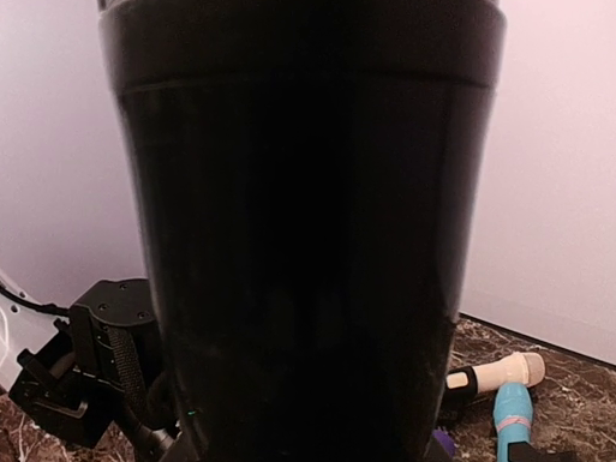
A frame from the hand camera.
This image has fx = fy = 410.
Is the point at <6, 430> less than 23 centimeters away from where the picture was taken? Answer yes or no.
no

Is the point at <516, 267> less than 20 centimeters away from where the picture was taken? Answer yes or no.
no

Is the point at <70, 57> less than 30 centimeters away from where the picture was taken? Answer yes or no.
no

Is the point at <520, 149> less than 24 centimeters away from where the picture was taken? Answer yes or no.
no

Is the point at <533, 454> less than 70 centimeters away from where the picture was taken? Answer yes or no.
yes

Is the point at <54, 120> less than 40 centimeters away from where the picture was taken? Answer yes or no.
no

